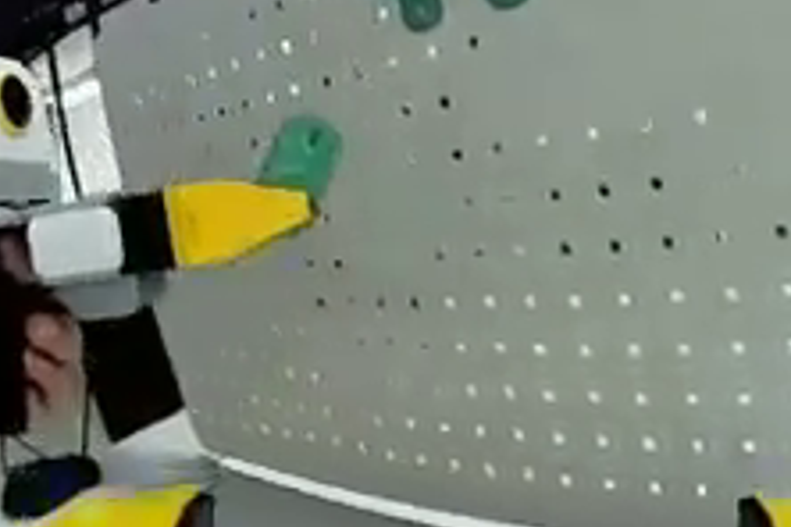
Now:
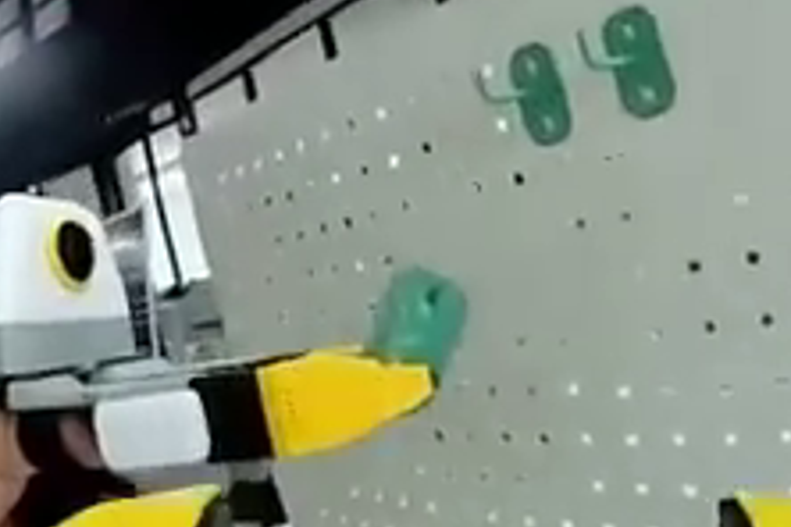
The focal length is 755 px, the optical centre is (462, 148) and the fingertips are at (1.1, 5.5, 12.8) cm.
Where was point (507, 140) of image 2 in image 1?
[385, 26]
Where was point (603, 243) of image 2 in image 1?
[462, 119]
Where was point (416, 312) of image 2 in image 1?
[300, 149]
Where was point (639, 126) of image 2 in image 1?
[499, 16]
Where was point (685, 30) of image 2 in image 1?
out of view
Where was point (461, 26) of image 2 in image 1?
out of view
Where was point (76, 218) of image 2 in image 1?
[16, 73]
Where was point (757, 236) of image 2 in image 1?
[597, 118]
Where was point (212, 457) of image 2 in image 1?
[124, 268]
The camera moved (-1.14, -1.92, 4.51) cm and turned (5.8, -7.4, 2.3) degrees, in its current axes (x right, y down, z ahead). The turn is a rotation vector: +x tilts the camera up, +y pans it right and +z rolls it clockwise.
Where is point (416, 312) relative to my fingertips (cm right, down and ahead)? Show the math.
Same point in image 1: (300, 149)
Lens distortion: small
With the camera's turn undone = (300, 149) rotated by (-5.8, 7.4, -2.3) degrees = (401, 230)
Shift in y = 230 − 312 = -82 px
Pixels from centre = 230 − 148 = 82 px
Depth = (focal length × move down − pixels from centre × move ahead) ÷ shift = (755 × (-1.92) − 82 × 4.51) ÷ (-82) = (-1449.6 − 369.82) ÷ (-82) = -1819.42 ÷ (-82) = 22.2 cm
Right of the camera = (x − centre x) × depth ÷ focal length = (416 − 462) × 22.2 ÷ 755 = -1.4 cm
Down from the camera = (y − centre y) × depth ÷ focal length = (312 − 148) × 22.2 ÷ 755 = 4.8 cm
From the fingertips = (right, down, depth) − fingertips = (-1.4, 4.8, 22.2) − (1.1, 5.5, 12.8) = (-2.5, -0.7, 9.4) cm
Between the fingers? no
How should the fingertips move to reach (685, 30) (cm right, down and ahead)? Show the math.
Same point in image 1: out of view, so can't triangulate
Depth ≈ 28.2 cm
Right of the camera ≈ 8.7 cm
Down from the camera ≈ -4.6 cm
From the fingertips = (right, down, depth) − fingertips = (8.7, -4.6, 28.2) − (1.1, 5.5, 12.8) = (7.6, -10.1, 15.4) cm
Between the fingers? no
